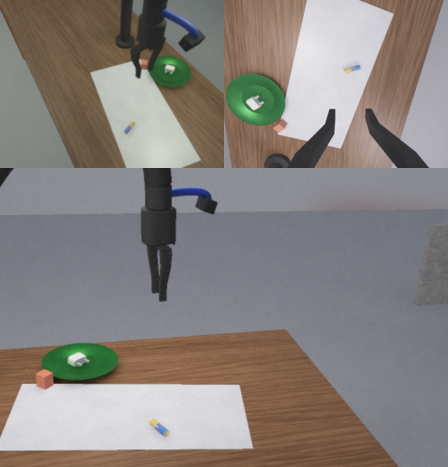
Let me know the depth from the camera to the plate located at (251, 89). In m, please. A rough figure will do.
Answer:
0.44
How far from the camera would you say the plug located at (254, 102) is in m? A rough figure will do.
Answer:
0.44
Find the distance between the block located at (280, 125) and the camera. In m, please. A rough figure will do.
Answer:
0.45
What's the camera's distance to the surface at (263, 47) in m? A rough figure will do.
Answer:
0.41
